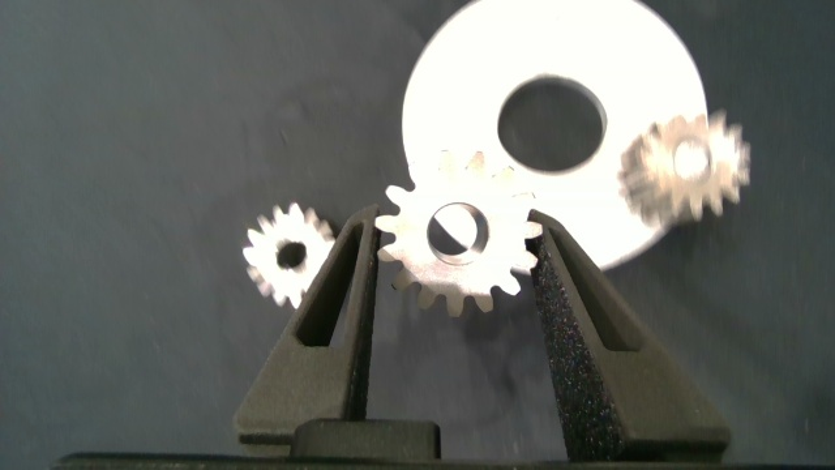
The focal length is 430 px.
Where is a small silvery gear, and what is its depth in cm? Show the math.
Position in the image: (685, 161)
Edges: (678, 116), (693, 218)
Size in the image = √((693 − 678)² + (218 − 116)²) = 103 px
Physical size ≈ 4.1 cm
Depth = focal length × physical size ÷ size in the image = 430 × 4.1 ÷ 103 = 17.1 cm
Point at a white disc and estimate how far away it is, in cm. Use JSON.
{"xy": [598, 43], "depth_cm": 20.2}
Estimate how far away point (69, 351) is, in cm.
21.6
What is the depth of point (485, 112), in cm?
20.3
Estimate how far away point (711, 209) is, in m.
0.197
